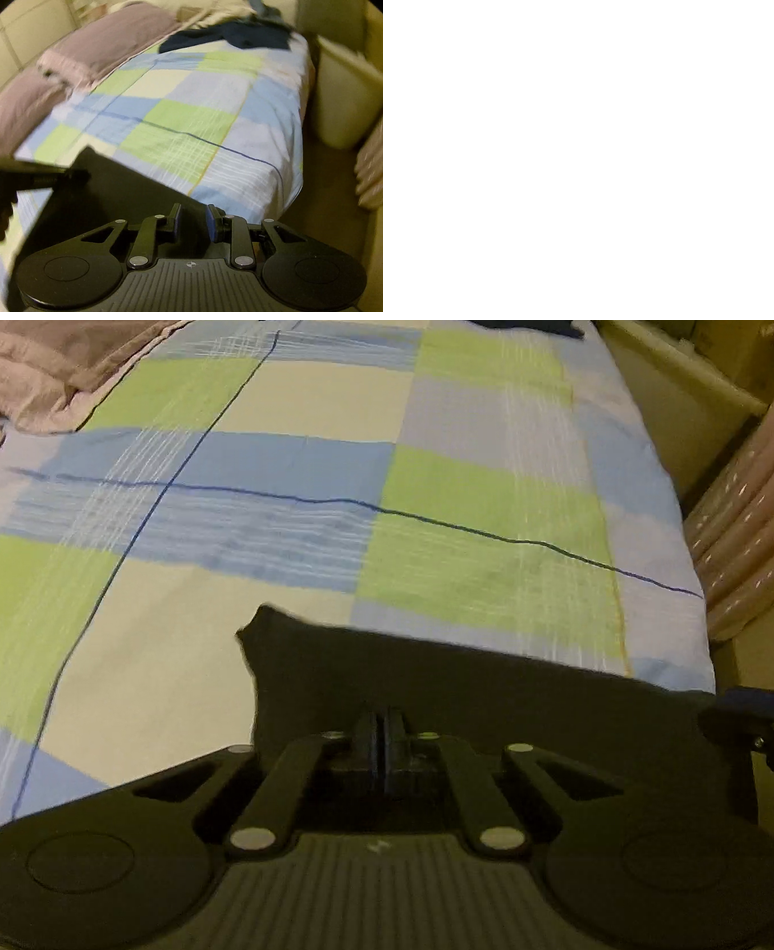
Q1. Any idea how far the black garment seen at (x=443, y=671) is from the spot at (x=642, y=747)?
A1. Around 0.104 meters.

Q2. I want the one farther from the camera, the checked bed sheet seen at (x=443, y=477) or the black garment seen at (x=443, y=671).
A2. The checked bed sheet.

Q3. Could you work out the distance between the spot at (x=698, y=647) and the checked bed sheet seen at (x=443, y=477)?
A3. Around 0.212 meters.

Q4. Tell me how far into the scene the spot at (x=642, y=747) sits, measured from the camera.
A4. Around 0.170 meters.

